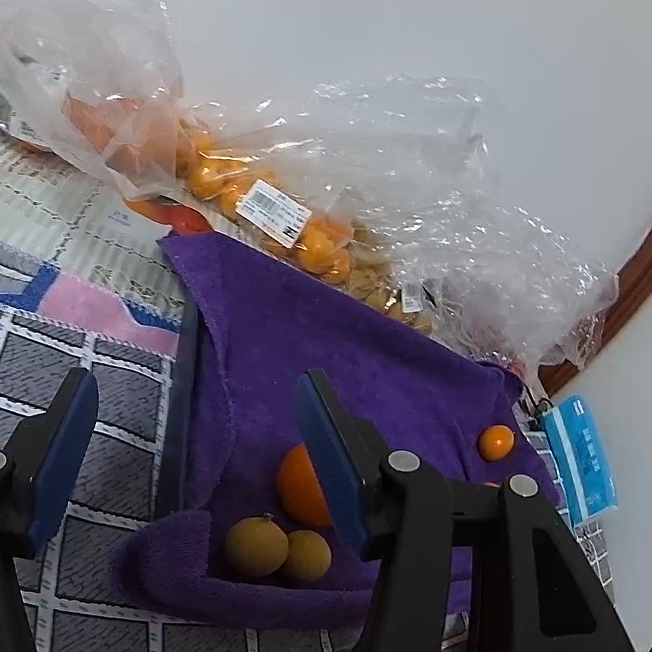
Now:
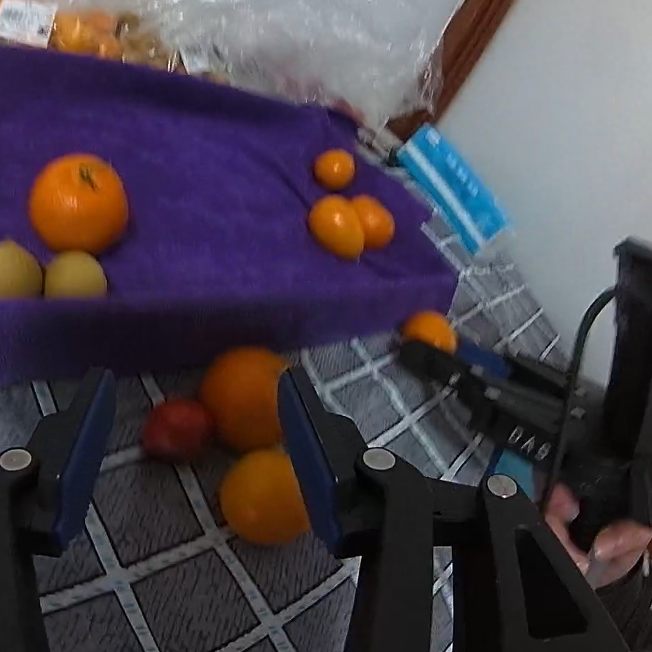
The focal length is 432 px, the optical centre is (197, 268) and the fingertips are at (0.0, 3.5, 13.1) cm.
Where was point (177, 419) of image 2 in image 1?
out of view
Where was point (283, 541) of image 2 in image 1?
out of view
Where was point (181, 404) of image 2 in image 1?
out of view
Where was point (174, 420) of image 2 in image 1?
out of view
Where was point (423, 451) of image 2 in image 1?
out of view
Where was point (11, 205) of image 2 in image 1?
[257, 457]
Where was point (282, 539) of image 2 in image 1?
out of view
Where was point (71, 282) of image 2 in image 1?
[306, 562]
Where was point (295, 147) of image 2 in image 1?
[470, 414]
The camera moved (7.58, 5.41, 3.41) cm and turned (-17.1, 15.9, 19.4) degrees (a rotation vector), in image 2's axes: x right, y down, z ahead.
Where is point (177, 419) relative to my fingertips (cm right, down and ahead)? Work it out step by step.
In image 1: out of view, so can't triangulate
Depth by eye: about 13.4 cm
Right of the camera: about -0.6 cm
Down from the camera: about 4.9 cm
From the fingertips = (right, down, depth) - fingertips = (-0.6, 4.9, 13.4) - (0.0, 3.5, 13.1) = (-0.6, 1.4, 0.3) cm
If I closed now, would that point be between the fingertips? maybe
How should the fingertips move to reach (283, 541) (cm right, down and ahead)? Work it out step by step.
In image 1: out of view, so can't triangulate
Depth by eye: about 11.9 cm
Right of the camera: about 2.8 cm
Down from the camera: about 9.0 cm
From the fingertips = (right, down, depth) - fingertips = (2.8, 9.0, 11.9) - (0.0, 3.5, 13.1) = (2.8, 5.5, -1.2) cm
If I closed now, would that point be between the fingertips? no
